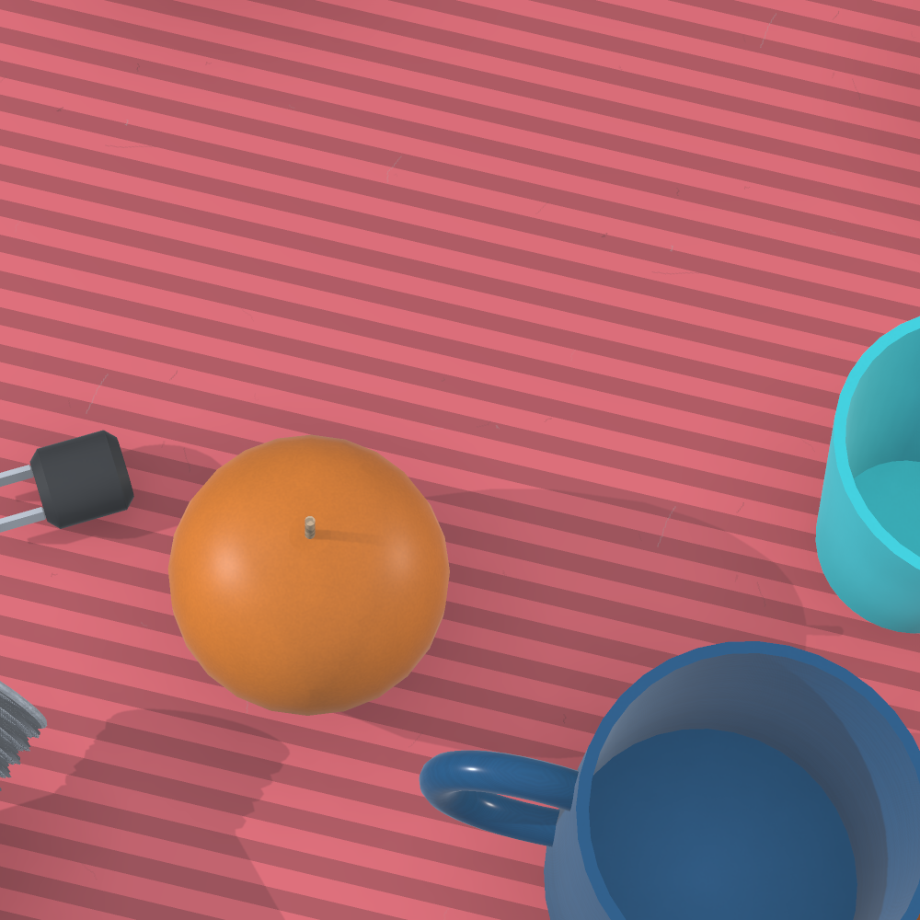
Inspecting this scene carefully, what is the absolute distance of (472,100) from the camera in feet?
2.316

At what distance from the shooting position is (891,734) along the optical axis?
56.8 centimetres

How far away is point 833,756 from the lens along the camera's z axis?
2.007 feet

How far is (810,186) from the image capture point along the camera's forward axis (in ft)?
2.306

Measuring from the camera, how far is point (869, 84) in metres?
0.716

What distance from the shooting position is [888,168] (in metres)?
0.707

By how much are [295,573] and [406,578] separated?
0.093 ft

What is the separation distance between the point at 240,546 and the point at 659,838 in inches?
5.47

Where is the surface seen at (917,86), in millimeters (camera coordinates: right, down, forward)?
(138, -113, 717)

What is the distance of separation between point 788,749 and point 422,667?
3.96 inches

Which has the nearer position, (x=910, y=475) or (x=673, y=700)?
(x=673, y=700)

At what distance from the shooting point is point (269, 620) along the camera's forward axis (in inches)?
22.96

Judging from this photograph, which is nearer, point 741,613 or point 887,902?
point 887,902

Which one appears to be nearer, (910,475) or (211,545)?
(211,545)

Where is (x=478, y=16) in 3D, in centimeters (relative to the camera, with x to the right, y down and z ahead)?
(0.6, -13.4, 71.6)

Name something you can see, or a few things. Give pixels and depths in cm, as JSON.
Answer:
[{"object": "mug", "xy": [716, 797], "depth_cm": 63.3}]

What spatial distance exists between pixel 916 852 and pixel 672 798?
8.6 centimetres

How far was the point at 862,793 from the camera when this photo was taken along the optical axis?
0.607 meters
